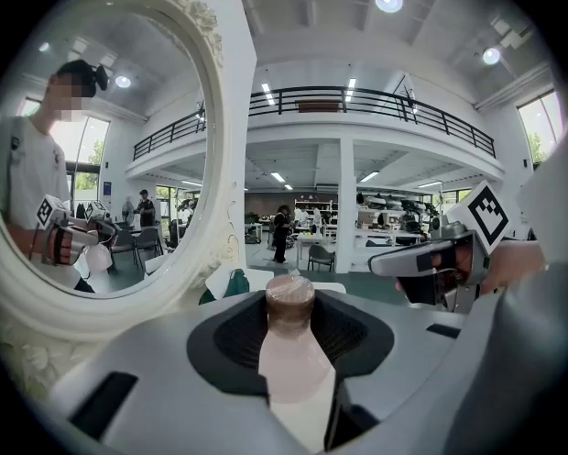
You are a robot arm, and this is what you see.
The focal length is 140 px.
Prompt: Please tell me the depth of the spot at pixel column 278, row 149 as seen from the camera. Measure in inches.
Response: The spot at pixel column 278, row 149 sits about 98.9in away.

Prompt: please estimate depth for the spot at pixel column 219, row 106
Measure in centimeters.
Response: Approximately 27.8cm.

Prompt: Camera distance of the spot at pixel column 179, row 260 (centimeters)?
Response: Looks like 24.7cm.

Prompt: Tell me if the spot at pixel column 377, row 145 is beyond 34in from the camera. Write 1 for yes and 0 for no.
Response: 1

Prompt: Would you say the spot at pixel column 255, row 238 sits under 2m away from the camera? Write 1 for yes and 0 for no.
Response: 0

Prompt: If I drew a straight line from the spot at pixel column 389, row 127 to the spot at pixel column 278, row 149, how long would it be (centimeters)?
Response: About 209.4cm.

